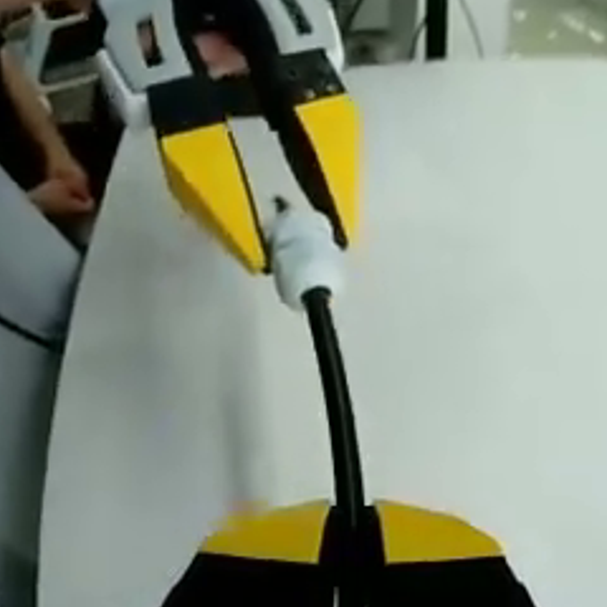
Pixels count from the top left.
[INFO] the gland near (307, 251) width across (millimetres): 20
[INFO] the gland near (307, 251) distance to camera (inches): 6.0
